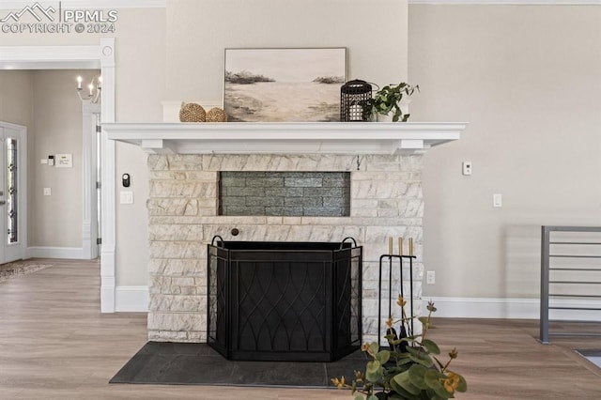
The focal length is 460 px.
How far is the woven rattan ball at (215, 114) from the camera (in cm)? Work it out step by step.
Edges: (205, 116), (227, 116)
True size ~ 15.9 cm
Size in pixels = 227 - 205 = 22 px
Depth = focal length * true size / size in pixels = 460 * 15.9 / 22 = 332.5 cm
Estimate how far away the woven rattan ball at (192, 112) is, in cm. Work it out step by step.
Edges: (179, 112), (206, 112)
True size ~ 19.1 cm
Size in pixels = 206 - 179 = 27 px
Depth = focal length * true size / size in pixels = 460 * 19.1 / 27 = 325.4 cm
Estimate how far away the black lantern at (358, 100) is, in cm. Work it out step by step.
Edges: (356, 79), (356, 121)
True size ~ 29.9 cm
Size in pixels = 121 - 79 = 42 px
Depth = focal length * true size / size in pixels = 460 * 29.9 / 42 = 327.5 cm
